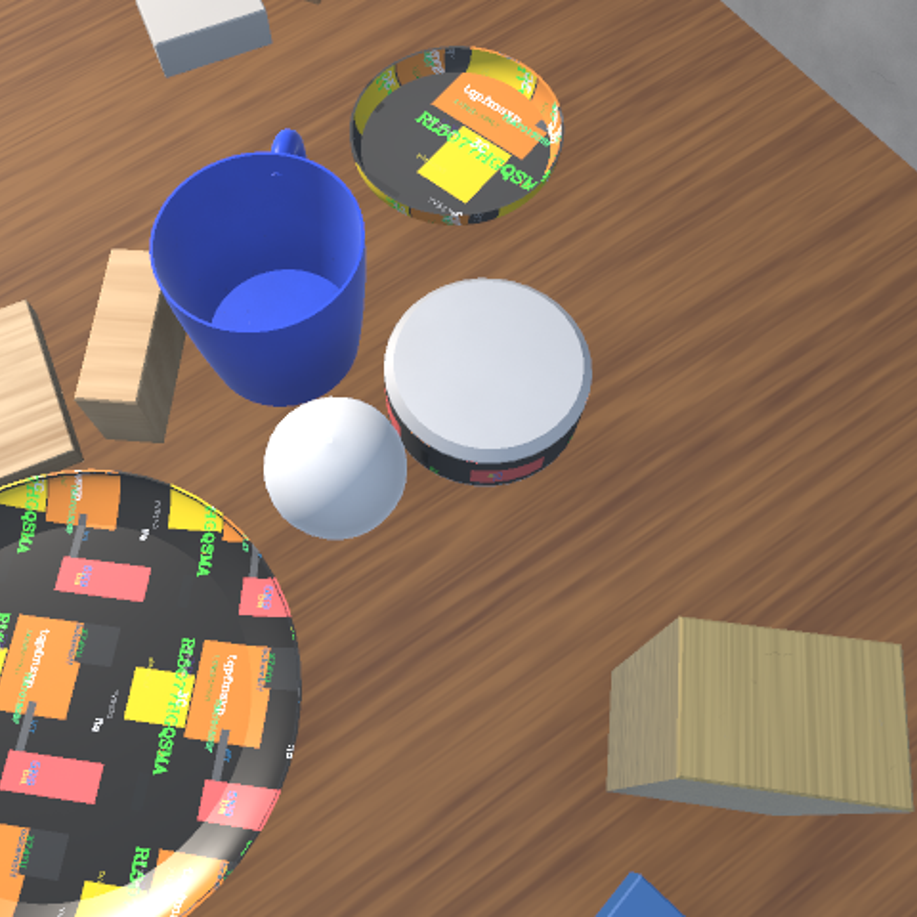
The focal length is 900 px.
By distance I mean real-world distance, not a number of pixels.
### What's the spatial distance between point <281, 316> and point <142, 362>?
74 millimeters.

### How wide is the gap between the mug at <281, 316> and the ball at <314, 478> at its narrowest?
13 millimeters.

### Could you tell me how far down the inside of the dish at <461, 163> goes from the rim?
12 millimeters.

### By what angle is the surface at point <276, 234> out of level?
84°.

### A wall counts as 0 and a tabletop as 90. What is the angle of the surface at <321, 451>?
80°.

